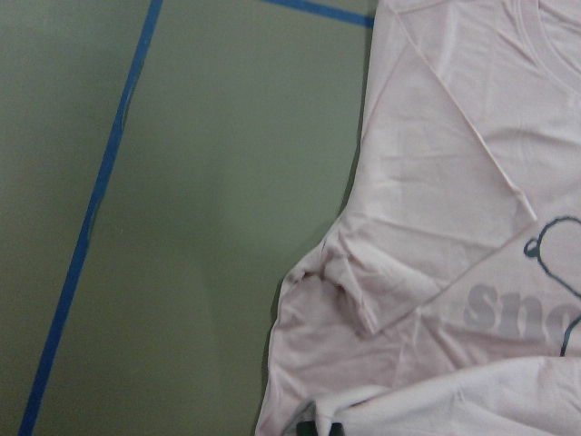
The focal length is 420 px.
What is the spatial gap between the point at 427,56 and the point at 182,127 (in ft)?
0.711

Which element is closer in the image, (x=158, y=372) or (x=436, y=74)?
(x=158, y=372)

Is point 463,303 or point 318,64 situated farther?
point 318,64

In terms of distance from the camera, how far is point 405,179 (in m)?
0.351

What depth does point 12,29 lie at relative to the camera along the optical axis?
13.95 inches

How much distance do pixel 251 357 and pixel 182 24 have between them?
11.21 inches

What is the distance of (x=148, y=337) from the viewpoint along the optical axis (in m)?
0.329

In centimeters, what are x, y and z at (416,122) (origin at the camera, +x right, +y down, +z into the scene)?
(10.6, -8.3, 35.6)

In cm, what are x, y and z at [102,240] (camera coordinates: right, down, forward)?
(-15.0, 1.6, 33.5)

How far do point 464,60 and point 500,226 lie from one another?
0.146 metres

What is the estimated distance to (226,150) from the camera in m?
0.351

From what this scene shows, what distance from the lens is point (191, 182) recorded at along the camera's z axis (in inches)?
13.63

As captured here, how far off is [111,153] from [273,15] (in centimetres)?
18.2

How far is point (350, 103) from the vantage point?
1.176 feet

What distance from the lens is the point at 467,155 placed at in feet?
1.161

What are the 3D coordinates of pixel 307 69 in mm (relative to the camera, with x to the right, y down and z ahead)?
(14, -129, 362)

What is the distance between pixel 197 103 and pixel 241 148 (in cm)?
5.4

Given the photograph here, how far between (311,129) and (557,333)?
0.258 metres

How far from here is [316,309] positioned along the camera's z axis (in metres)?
0.332

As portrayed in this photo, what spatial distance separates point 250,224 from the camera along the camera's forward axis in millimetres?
344

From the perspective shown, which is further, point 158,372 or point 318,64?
point 318,64
